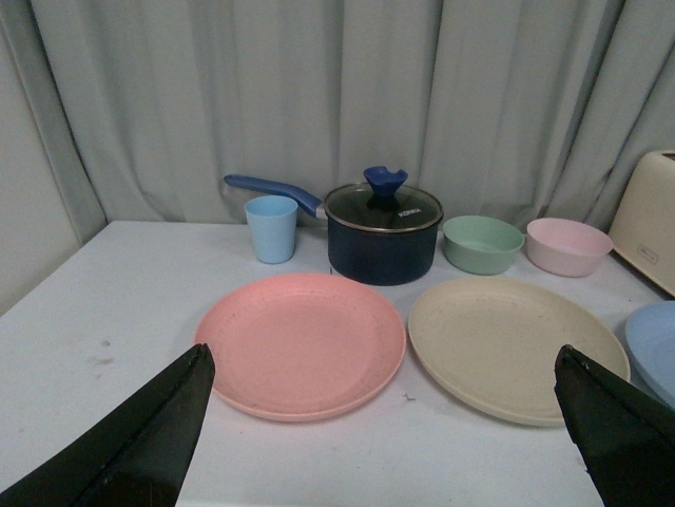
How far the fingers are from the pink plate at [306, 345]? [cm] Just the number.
38
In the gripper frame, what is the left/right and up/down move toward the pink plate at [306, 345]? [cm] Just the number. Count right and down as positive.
-4, 25
